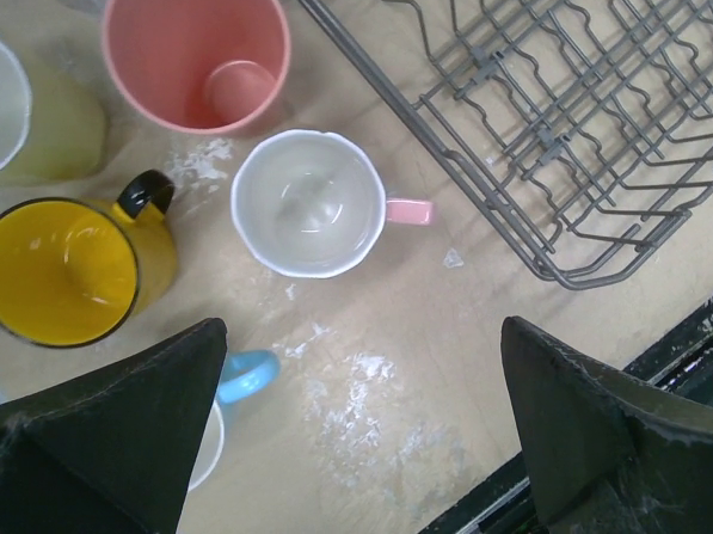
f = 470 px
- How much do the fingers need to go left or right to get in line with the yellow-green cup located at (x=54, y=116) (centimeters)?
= left by 17.2
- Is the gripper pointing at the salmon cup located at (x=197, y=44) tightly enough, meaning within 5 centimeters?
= Nope
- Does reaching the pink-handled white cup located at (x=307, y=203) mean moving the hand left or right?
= left
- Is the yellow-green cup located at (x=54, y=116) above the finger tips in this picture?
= Yep
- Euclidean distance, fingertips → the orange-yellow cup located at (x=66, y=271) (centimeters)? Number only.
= 29.1
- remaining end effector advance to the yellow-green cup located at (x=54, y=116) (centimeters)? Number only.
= 14.2
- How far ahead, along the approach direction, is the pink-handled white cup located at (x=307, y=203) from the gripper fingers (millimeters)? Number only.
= 187
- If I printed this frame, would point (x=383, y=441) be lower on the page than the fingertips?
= Yep
